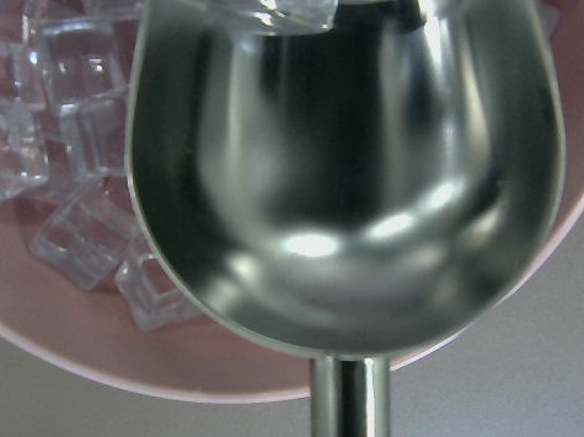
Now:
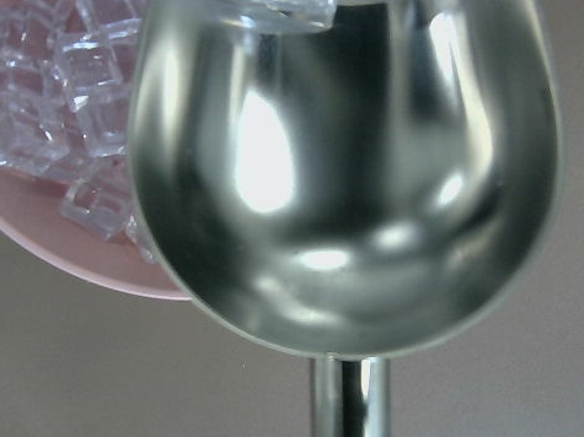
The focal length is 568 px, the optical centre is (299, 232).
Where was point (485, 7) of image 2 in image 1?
moved
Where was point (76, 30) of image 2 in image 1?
[64, 4]
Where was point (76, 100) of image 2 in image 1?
[61, 103]
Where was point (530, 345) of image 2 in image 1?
[536, 390]
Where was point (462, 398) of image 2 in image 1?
[455, 434]
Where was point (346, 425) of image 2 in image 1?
on the gripper
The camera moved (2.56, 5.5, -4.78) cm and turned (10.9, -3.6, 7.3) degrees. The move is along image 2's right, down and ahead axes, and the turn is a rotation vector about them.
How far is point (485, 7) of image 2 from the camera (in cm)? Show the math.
In image 1: it moved, so can't triangulate
Depth by eye ≈ 13.7 cm
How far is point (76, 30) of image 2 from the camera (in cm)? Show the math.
In image 1: (64, 4)
Lens distortion: small
Corrected for the turn = (64, 4) rotated by (-10.9, 3.6, -7.3) degrees = (97, 152)
Disparity in y = 152 - 30 = 122 px
Pixels from centre = 152 - 232 = -80 px
Depth = (focal length * move down - pixels from centre * move ahead) / disparity = (568 * 5.5 - (-80) * (-4.78)) / 122 = (3124 - 382.4) / 122 = 2741.6 / 122 = 22.5 cm
